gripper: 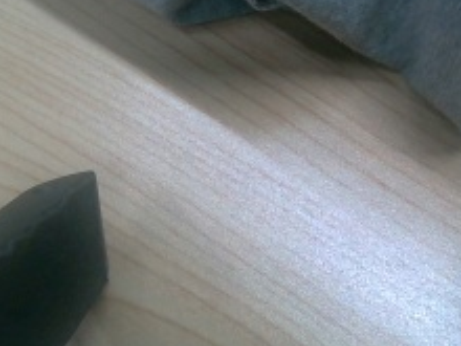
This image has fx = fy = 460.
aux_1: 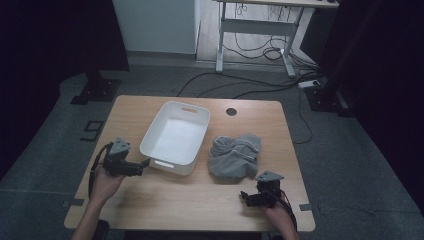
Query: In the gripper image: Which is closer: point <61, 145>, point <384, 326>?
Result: point <384, 326>
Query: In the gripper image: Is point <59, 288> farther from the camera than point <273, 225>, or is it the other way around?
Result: point <273, 225>
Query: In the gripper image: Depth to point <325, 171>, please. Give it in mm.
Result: 105
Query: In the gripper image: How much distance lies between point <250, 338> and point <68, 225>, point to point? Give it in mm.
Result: 42
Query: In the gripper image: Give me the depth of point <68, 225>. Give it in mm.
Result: 77
